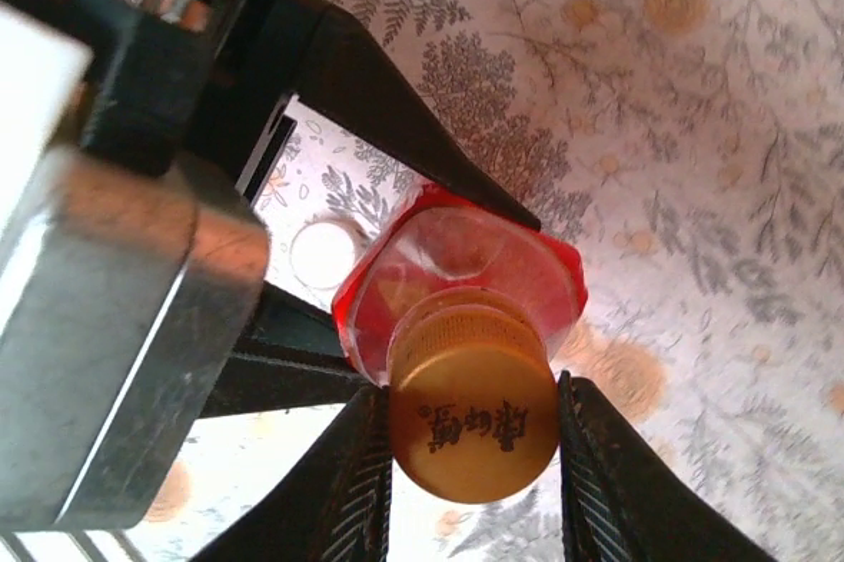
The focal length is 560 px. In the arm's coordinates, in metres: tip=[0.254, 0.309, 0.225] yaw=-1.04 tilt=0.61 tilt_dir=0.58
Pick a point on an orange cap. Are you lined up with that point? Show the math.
Orange cap: pixel (472, 426)
Spot straight below the gripper: (471, 410)
Gap right in the image ≈ 0.000 m
Gap up in the image ≈ -0.001 m
Image right, in the arm's axes = (cos(yaw), sin(yaw)) = (cos(-1.04), sin(-1.04)) = (0.506, -0.862)
Image up, in the arm's axes = (-sin(yaw), cos(yaw)) = (0.862, 0.506)
Move = gap right × image right + gap up × image up = 0.000 × (0.506, -0.862) + (-0.001) × (0.862, 0.506) = (-0.001, -0.001) m
Target = tip + move = (0.254, 0.309) + (-0.001, -0.001) = (0.253, 0.308) m
Length of the move = √((-0.001)² + (-0.001)²) = 0.001 m
Lined up (within 0.02 m)? 0.001 < 0.02, so yes
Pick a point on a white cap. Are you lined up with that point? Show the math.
White cap: pixel (325, 252)
Spot straight below the gripper: (471, 410)
Gap right in the image ≈ -0.088 m
Gap up in the image ≈ 0.047 m
Image right, in the arm's axes = (cos(yaw), sin(yaw)) = (cos(-1.04), sin(-1.04)) = (0.506, -0.862)
Image up, in the arm's axes = (-sin(yaw), cos(yaw)) = (0.862, 0.506)
Move = gap right × image right + gap up × image up = -0.088 × (0.506, -0.862) + 0.047 × (0.862, 0.506) = (-0.004, 0.100) m
Target = tip + move = (0.254, 0.309) + (-0.004, 0.100) = (0.250, 0.409) m
Length of the move = √((-0.004)² + 0.100²) = 0.100 m
Lined up (within 0.02 m)? 0.100 ≥ 0.02, so no
